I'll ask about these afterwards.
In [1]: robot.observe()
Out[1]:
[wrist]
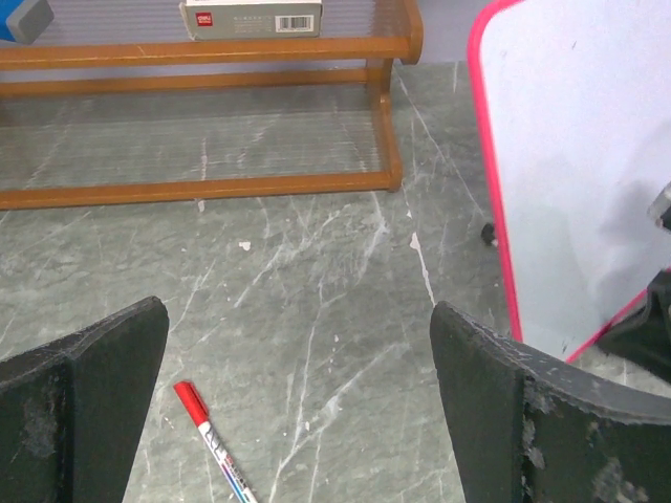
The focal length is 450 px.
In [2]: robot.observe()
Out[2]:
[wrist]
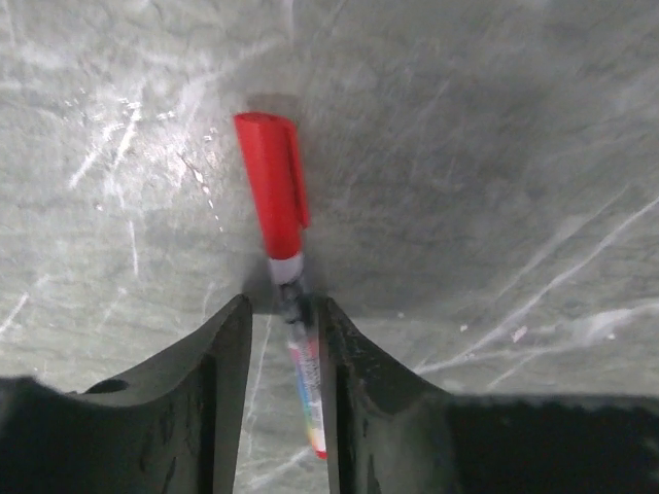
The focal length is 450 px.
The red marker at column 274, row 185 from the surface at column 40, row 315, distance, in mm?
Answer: 103 millimeters
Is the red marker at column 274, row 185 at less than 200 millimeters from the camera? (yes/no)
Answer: yes
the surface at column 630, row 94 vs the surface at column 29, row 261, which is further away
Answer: the surface at column 29, row 261
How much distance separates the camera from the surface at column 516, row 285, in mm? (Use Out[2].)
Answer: 147 millimeters
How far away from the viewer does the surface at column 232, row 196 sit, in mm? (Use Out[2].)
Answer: 129 millimeters
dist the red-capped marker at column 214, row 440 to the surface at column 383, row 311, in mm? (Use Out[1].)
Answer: 191 millimeters
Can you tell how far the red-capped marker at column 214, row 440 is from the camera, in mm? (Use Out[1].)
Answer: 364 millimeters
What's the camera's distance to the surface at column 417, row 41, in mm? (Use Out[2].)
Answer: 109 millimeters
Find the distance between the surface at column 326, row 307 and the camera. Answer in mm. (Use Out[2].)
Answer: 128 millimeters
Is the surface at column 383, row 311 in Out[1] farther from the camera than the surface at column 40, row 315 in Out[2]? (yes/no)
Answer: yes
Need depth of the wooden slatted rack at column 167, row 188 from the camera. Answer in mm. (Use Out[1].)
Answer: 480 millimeters
